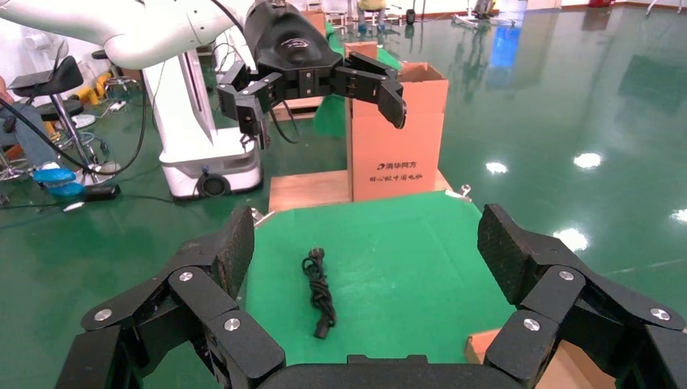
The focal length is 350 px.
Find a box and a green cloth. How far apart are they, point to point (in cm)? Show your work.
Box: at (392, 153), depth: about 159.6 cm
Green cloth: at (416, 292), depth: about 70.6 cm
Gap in the image plane: about 39.6 cm
Depth gap = 159.6 - 70.6 = 89.0 cm
Total distance = sqrt(gap in the image plane^2 + depth gap^2) = sqrt(39.6^2 + 89.0^2) = 97.4 cm
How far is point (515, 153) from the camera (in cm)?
229.7
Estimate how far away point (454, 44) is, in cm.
455.7
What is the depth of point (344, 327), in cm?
64.5
